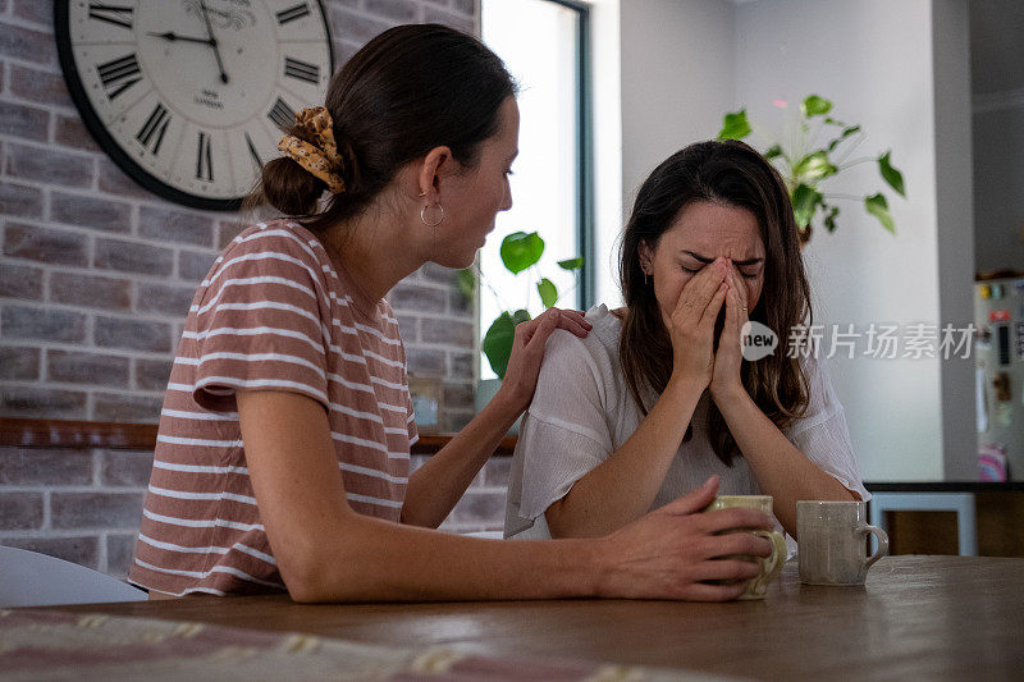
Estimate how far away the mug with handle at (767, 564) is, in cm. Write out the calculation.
Opposite edges: (725, 495), (762, 599)
Physical size ≈ 10.2 cm
Size in pixels = √((762 − 725)² + (599 − 495)²) = 110 px
Focal length ≈ 1120 px
Distance = focal length × physical size / size in pixels = 1120 × 10.2 / 110 = 103.9 cm
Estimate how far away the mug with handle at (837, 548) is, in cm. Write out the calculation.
Opposite edges: (796, 543), (888, 543)
Physical size ≈ 9.7 cm
Size in pixels = 888 − 796 = 92 px
Distance = focal length × physical size / size in pixels = 1120 × 9.7 / 92 = 118.1 cm
